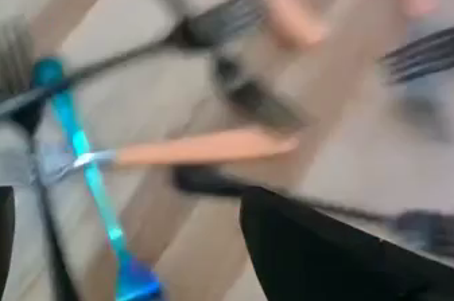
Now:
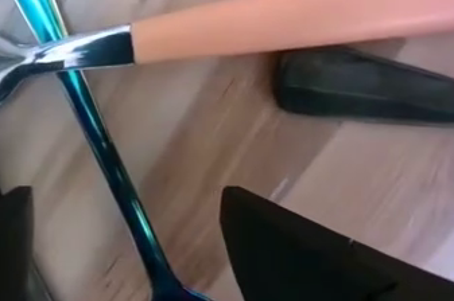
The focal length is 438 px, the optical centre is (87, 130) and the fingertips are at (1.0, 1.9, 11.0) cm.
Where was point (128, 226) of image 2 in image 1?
[110, 237]
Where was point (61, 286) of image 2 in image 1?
[76, 276]
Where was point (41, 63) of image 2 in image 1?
[79, 162]
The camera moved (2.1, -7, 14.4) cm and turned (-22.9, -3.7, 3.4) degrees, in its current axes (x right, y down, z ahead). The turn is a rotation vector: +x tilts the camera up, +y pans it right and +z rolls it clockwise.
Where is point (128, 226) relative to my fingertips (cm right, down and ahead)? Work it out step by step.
In image 1: (110, 237)
Lens distortion: small
Corrected for the turn = (110, 237) rotated by (22.9, 3.7, -3.4) degrees = (139, 57)
Disparity in y = 57 − 226 = -169 px
Pixels from centre = 57 − 130 = -73 px
Depth = (focal length × move down − pixels from centre × move ahead) ÷ disparity = (438 × (-7) − (-73) × 14.4) ÷ (-169) = (-3066 − (-1051.2)) ÷ (-169) = -2014.8 ÷ (-169) = 11.9 cm
Right of the camera = (x − centre x) × depth ÷ focal length = (128 − 87) × 11.9 ÷ 438 = 1.1 cm
Down from the camera = (y − centre y) × depth ÷ focal length = (226 − 130) × 11.9 ÷ 438 = 2.6 cm
Offset = (right, down, depth) − fingertips = (1.1, 2.6, 11.9) − (1.0, 1.9, 11.0) = (0.1, 0.7, 0.9) cm
Between the fingers? maybe
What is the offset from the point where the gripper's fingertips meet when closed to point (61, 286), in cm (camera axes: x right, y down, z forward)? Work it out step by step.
In image 1: (76, 276)
Lens distortion: small
Corrected for the turn = (76, 276) rotated by (22.9, 3.7, -3.4) degrees = (108, 95)
Disparity in y = 95 − 286 = -191 px
Pixels from centre = 95 − 130 = -35 px
Depth = (focal length × move down − pixels from centre × move ahead) ÷ disparity = (438 × (-7) − (-35) × 14.4) ÷ (-191) = (-3066 − (-504)) ÷ (-191) = -2562 ÷ (-191) = 13.4 cm
Right of the camera = (x − centre x) × depth ÷ focal length = (61 − 87) × 13.4 ÷ 438 = -0.8 cm
Down from the camera = (y − centre y) × depth ÷ focal length = (286 − 130) × 13.4 ÷ 438 = 4.8 cm
Offset = (right, down, depth) − fingertips = (-0.8, 4.8, 13.4) − (1.0, 1.9, 11.0) = (-1.8, 2.9, 2.4) cm
Between the fingers? no
